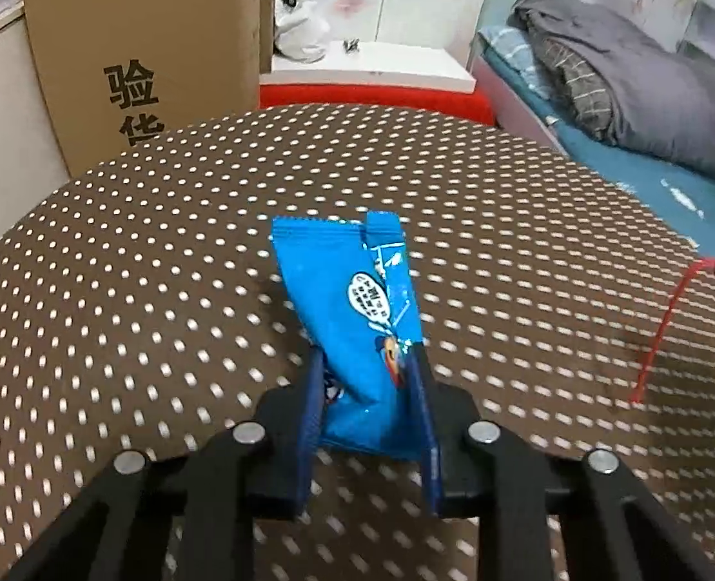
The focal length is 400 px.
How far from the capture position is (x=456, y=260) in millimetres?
201

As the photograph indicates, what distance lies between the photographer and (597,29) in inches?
35.54

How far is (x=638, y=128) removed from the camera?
82.9 cm

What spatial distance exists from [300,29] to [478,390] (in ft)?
3.817

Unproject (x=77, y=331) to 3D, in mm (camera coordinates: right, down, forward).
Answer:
(-129, 22, 149)

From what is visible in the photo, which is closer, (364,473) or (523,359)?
(364,473)

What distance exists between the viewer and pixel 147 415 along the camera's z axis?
13.5cm

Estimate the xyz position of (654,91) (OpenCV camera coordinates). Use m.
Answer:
(0.852, -0.546, 0.783)

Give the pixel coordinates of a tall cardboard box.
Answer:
[146, 46]

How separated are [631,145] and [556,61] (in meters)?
0.336

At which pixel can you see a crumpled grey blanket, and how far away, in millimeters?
(637, 84), 779 millimeters

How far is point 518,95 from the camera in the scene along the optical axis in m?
1.068

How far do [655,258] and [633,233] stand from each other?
0.026 m

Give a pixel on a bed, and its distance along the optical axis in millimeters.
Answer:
[650,162], 913 millimeters

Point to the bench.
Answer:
(166, 277)

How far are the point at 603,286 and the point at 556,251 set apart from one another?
0.037m

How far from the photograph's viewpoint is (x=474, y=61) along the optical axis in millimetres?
1286

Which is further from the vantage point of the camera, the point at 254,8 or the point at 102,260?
the point at 254,8

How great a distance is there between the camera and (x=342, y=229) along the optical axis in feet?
0.484

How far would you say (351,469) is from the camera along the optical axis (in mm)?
135

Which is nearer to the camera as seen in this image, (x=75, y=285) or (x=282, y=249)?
(x=282, y=249)

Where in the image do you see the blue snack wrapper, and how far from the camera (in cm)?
(359, 316), 13.0 cm
